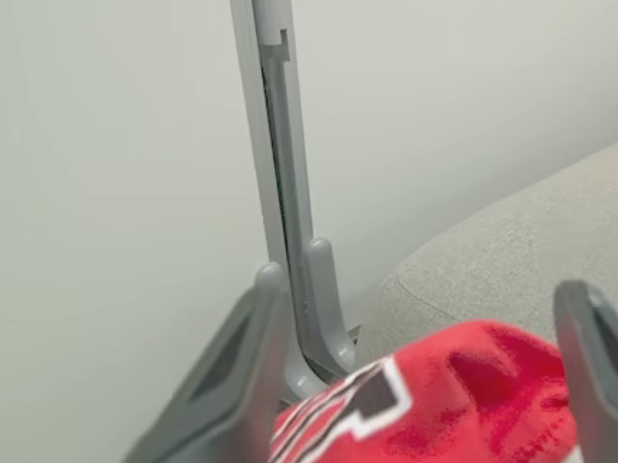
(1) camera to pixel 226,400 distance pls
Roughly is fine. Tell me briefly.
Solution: I'd estimate 9 centimetres.
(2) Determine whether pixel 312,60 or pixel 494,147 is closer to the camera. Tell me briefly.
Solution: Pixel 312,60 is closer to the camera.
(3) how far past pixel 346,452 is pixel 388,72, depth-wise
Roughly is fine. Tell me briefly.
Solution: Around 77 centimetres deeper.
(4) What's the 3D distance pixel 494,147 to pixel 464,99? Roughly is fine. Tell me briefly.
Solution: About 12 centimetres apart.
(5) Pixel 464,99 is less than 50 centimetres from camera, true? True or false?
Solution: False
